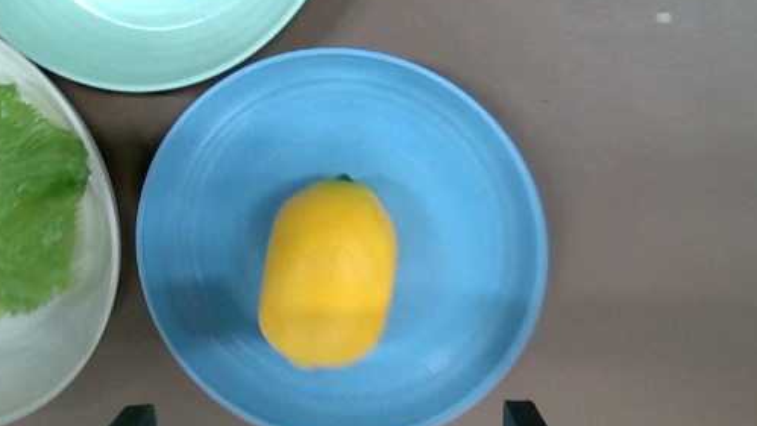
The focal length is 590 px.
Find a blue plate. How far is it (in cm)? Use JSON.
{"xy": [299, 117], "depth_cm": 28.5}
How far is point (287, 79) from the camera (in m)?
0.273
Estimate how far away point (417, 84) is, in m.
0.267
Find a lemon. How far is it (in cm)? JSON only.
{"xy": [329, 264], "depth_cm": 24.7}
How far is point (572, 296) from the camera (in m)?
0.306
